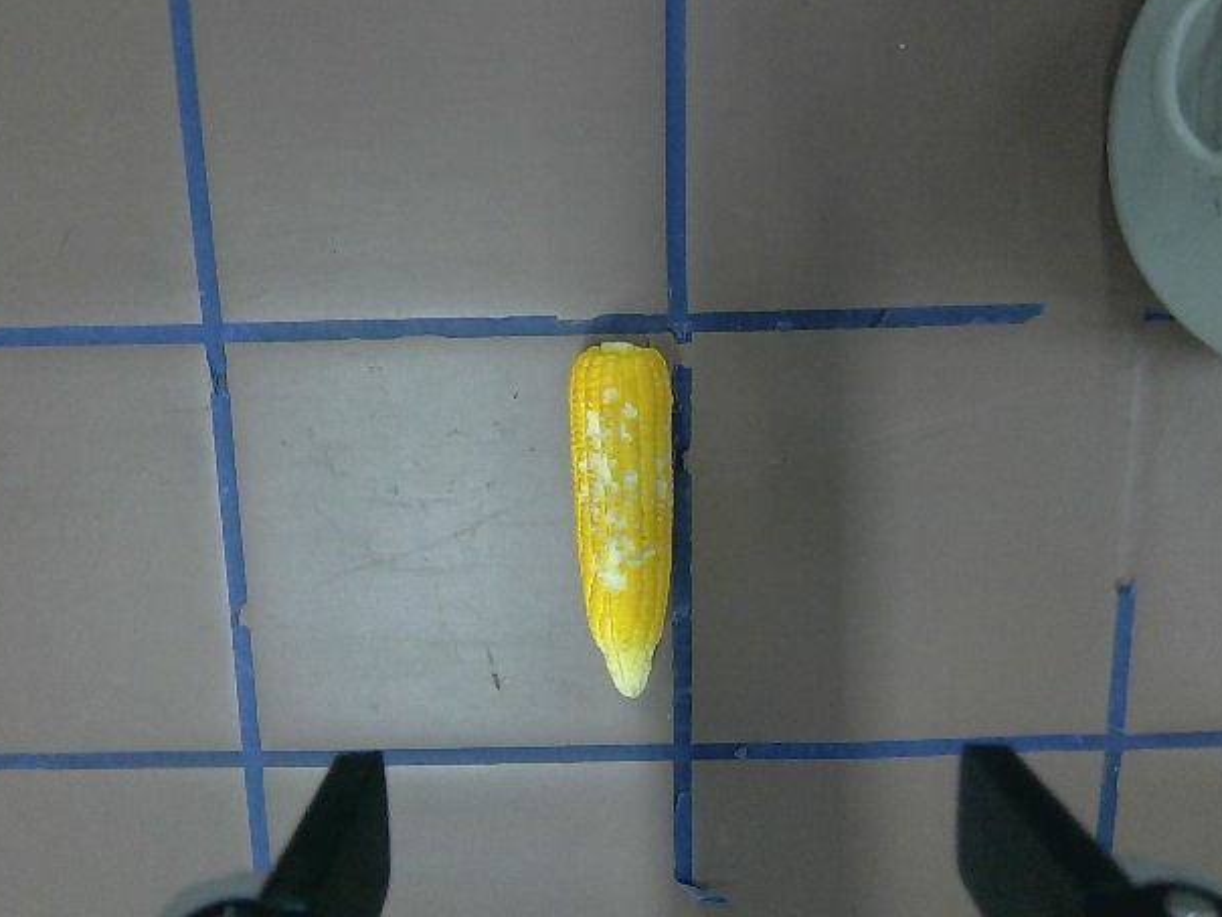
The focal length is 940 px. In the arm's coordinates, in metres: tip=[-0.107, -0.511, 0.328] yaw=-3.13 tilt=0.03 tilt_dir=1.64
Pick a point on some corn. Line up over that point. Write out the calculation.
Corn: at (620, 389)
Going straight down, the gripper lands at: (622, 474)
Offset right in the image ≈ 0.000 m
Offset up in the image ≈ 0.039 m
Image right, in the arm's axes = (cos(yaw), sin(yaw)) = (cos(-3.13), sin(-3.13)) = (-1.000, -0.012)
Image up, in the arm's axes = (-sin(yaw), cos(yaw)) = (0.012, -1.000)
Move = offset right × image right + offset up × image up = 0.000 × (-1.000, -0.012) + 0.039 × (0.012, -1.000) = (0.000, -0.039) m
Target = tip + move = (-0.107, -0.511) + (0.000, -0.039) = (-0.107, -0.550) m
Length of the move = √(0.000² + (-0.039)²) = 0.039 m
Already lined up (within 0.02 m)? 0.039 ≥ 0.02, so no
